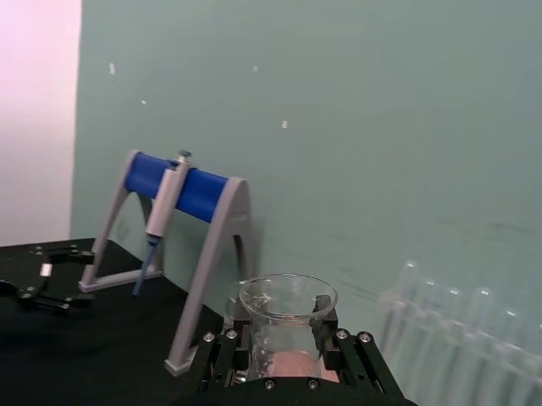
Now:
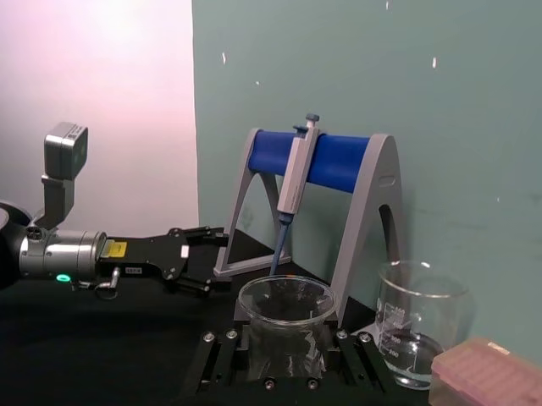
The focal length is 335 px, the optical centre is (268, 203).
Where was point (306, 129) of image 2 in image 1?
[178, 163]
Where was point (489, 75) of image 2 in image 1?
[317, 143]
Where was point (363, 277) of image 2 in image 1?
[223, 293]
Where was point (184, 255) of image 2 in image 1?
[44, 273]
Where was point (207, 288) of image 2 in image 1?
[66, 306]
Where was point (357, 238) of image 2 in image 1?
[211, 262]
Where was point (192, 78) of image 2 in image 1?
[75, 80]
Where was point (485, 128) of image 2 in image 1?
[313, 182]
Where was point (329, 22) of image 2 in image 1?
[211, 67]
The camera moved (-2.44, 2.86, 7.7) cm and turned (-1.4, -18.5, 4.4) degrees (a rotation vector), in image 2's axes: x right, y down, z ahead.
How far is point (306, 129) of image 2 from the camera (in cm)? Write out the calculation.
Match in image 1: (178, 163)
Lens distortion: small
Without the rotation = (178, 163) rotated by (1.4, 18.5, -4.4) degrees = (285, 159)
Disparity in y = 159 - 129 = 30 px
Pixels from centre = 159 - 203 = -44 px
Depth = (focal length × move down - pixels from centre × move ahead) / disparity = (335 × 2.86 - (-44) × 7.7) / 30 = (958.1 - (-338.8)) / 30 = 1296.9 / 30 = 43.2 cm
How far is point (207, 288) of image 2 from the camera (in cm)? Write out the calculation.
Match in image 1: (66, 306)
Lens distortion: small
Without the rotation = (66, 306) rotated by (1.4, 18.5, -4.4) degrees = (201, 295)
Disparity in y = 295 - 288 = 7 px, too small to triangulate
Depth ≈ 36.3 cm
